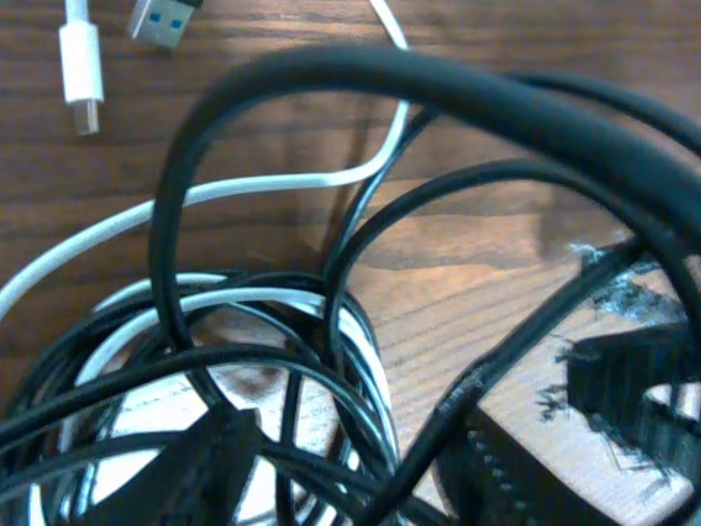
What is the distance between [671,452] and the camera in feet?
0.302

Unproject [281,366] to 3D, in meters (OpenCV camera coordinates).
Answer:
(-0.018, 0.026, 0.120)

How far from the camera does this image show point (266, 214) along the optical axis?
136 millimetres

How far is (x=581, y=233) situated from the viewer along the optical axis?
201 mm

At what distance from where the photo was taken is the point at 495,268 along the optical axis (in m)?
0.179

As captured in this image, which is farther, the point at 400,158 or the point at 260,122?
the point at 400,158

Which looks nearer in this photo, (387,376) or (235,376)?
(235,376)

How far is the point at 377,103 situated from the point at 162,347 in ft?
0.318

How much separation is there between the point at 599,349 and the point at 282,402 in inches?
3.39

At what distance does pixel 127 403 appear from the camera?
4.73 inches

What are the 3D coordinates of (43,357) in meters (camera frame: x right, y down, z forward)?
(-0.071, 0.022, 0.108)

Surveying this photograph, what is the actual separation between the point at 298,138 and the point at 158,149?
0.039 metres

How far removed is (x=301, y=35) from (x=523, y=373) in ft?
0.482

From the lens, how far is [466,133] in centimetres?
16.9

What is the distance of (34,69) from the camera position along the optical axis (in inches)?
4.26

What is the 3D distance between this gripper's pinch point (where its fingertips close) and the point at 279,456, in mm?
27

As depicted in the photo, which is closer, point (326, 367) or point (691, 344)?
point (691, 344)

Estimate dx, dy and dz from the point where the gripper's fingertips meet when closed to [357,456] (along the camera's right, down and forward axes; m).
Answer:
(0.004, 0.025, 0.048)

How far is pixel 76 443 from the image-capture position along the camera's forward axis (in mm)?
107

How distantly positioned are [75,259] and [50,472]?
0.157 feet

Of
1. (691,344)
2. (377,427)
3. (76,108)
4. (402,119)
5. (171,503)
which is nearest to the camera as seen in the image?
(171,503)

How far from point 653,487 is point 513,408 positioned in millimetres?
117

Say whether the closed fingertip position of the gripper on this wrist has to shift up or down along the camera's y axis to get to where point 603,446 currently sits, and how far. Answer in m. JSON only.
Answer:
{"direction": "down", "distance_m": 0.051}

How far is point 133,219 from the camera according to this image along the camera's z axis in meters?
0.120

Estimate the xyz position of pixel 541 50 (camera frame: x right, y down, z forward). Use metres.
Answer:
(0.074, -0.083, 0.184)

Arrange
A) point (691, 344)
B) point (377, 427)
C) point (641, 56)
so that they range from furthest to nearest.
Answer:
point (641, 56) → point (377, 427) → point (691, 344)

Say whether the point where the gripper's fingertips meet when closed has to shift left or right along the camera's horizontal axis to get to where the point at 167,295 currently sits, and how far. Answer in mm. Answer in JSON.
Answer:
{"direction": "left", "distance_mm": 39}
